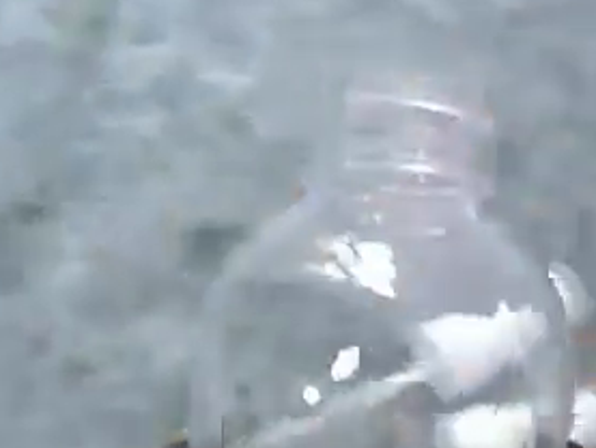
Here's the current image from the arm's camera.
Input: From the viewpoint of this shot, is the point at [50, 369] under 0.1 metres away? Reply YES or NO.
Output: NO
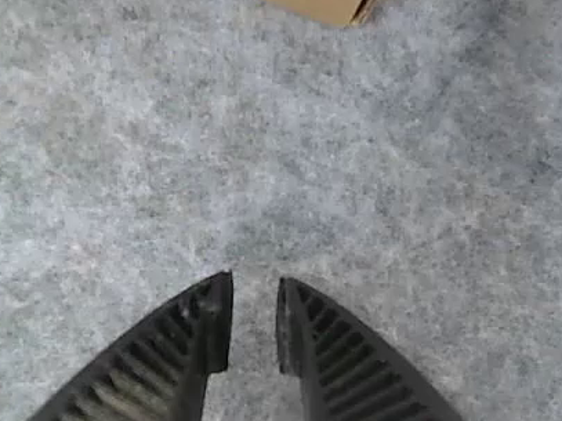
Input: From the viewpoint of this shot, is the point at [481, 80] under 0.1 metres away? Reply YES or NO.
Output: NO
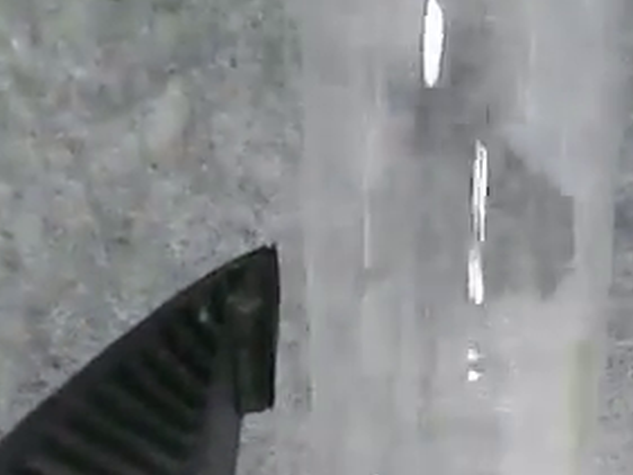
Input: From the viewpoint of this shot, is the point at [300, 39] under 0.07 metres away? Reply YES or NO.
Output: NO
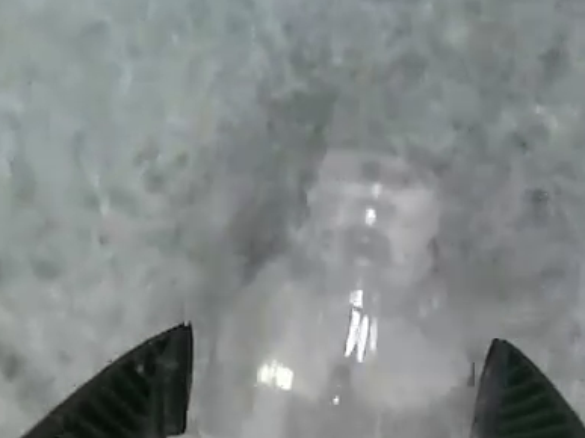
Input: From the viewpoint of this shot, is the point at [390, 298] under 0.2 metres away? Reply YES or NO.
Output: YES
